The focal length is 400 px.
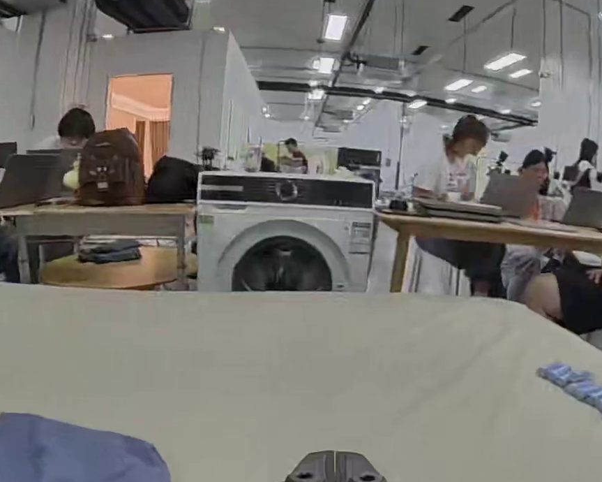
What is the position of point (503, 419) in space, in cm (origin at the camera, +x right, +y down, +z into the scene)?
(25.5, 22.3, 42.3)

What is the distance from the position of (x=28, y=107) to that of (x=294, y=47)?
4.99 metres

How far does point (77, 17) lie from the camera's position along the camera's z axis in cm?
496.3

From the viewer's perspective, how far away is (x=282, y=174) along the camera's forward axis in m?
1.28

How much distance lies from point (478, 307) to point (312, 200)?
0.62 meters

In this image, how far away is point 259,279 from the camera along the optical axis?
135.8cm

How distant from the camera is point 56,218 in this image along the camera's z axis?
1.26 metres

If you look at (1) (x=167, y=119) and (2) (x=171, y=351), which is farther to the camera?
(1) (x=167, y=119)

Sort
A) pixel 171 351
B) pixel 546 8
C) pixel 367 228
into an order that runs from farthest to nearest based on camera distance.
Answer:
1. pixel 546 8
2. pixel 367 228
3. pixel 171 351

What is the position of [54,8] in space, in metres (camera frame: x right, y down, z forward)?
(-3.798, -3.627, 4.715)

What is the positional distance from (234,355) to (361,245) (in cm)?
80.2

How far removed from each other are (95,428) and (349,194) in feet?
3.46

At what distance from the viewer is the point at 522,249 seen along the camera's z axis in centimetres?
217.4

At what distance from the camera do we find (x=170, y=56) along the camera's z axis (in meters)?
5.66

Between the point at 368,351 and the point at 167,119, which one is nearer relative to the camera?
the point at 368,351

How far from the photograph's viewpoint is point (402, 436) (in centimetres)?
39.4

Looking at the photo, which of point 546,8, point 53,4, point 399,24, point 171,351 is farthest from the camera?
point 399,24

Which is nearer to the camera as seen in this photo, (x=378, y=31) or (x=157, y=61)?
(x=157, y=61)

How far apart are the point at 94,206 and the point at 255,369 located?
100.0cm

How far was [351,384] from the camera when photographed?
511 millimetres

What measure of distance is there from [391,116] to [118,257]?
6741 millimetres

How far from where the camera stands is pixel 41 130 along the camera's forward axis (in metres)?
5.07

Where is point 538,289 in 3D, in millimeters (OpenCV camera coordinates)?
(824, 154, 1205)
